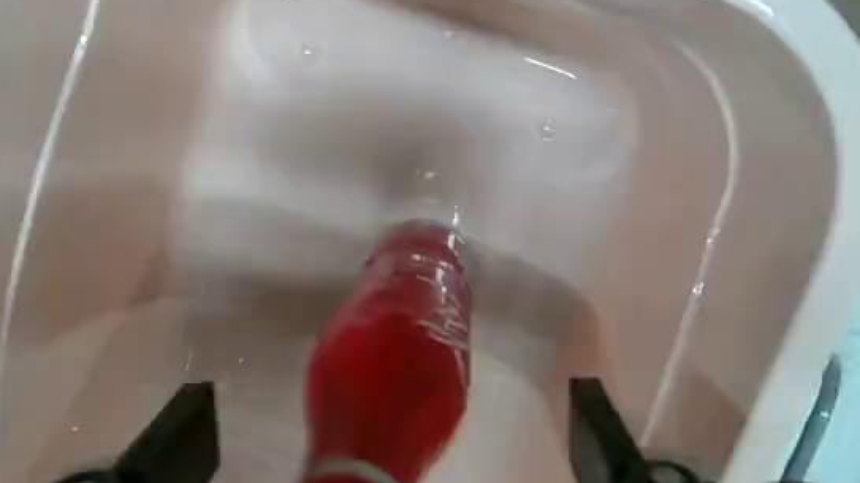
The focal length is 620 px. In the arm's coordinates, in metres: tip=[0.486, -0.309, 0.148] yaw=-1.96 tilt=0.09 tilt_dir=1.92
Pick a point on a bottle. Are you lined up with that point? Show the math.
Bottle: at (398, 358)
Spot straight below the gripper: (405, 349)
Error right in the picture ≈ -0.002 m
Error up in the picture ≈ -0.001 m
Picture right, in the arm's axes = (cos(yaw), sin(yaw)) = (cos(-1.96), sin(-1.96)) = (-0.379, -0.925)
Picture up, in the arm's axes = (-sin(yaw), cos(yaw)) = (0.925, -0.379)
Move = error right × picture right + error up × picture up = -0.002 × (-0.379, -0.925) + (-0.001) × (0.925, -0.379) = (0.000, 0.002) m
Target = tip + move = (0.486, -0.309) + (0.000, 0.002) = (0.486, -0.307) m
Length of the move = √(0.000² + 0.002²) = 0.002 m
Lined up (within 0.02 m)? 0.002 < 0.02, so yes
